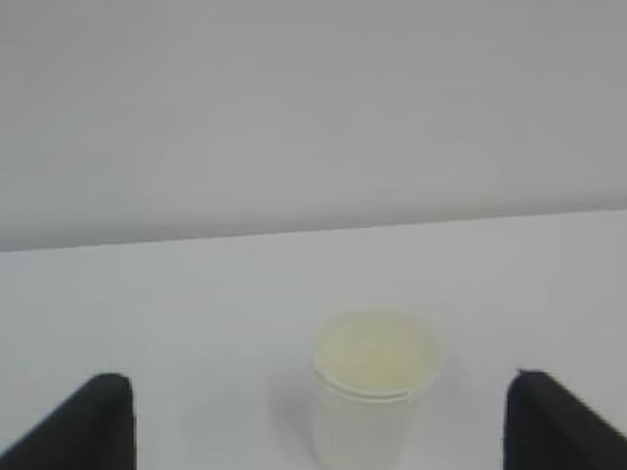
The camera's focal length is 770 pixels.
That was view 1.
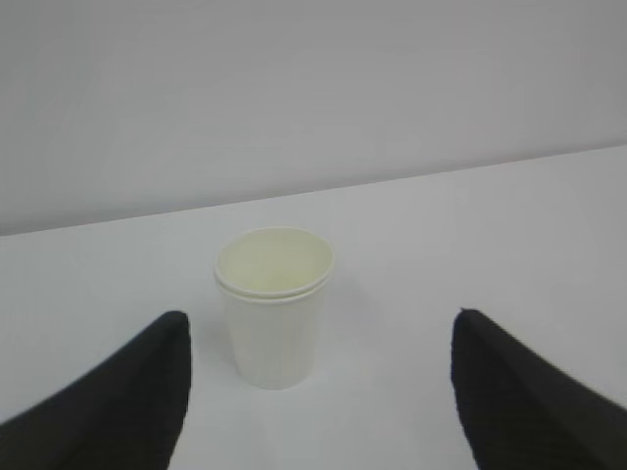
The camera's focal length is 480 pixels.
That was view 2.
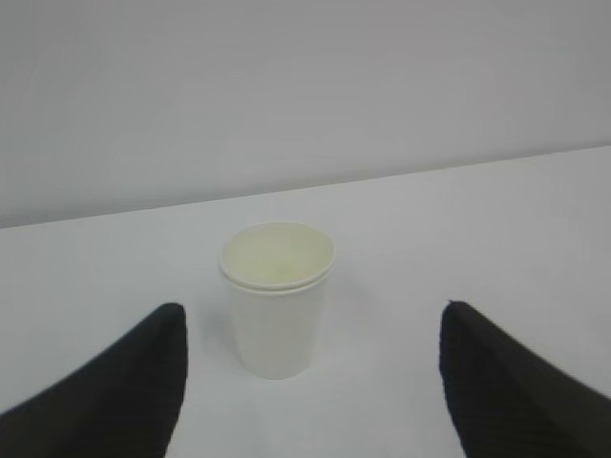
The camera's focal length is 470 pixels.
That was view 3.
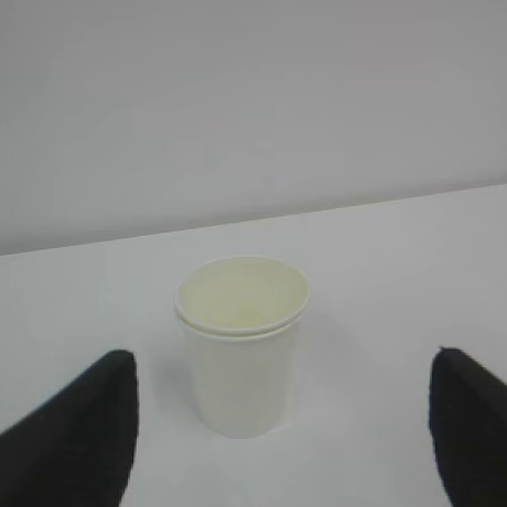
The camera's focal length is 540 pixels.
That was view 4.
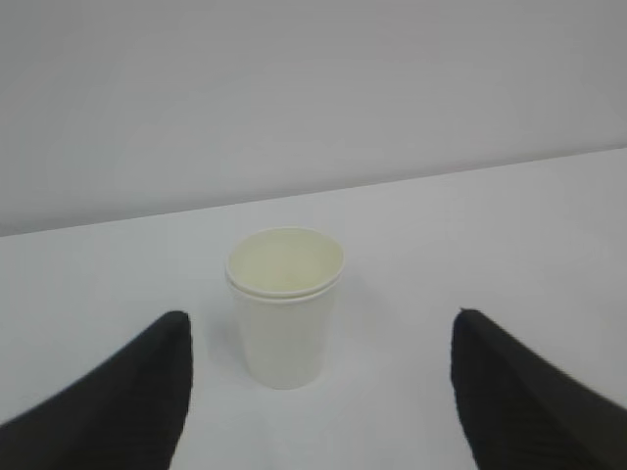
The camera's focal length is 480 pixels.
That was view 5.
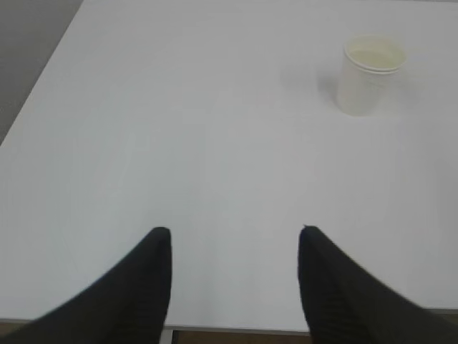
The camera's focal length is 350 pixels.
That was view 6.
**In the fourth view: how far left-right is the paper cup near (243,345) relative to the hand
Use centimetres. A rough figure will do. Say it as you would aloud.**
left two centimetres

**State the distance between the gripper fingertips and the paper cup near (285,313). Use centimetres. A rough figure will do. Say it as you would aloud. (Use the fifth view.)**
fifteen centimetres

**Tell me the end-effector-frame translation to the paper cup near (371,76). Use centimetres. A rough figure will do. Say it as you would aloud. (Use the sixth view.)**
right sixteen centimetres, up two centimetres, forward thirty-two centimetres

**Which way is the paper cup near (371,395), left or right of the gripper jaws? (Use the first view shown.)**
right

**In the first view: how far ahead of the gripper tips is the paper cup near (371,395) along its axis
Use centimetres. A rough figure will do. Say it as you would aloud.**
twenty-four centimetres

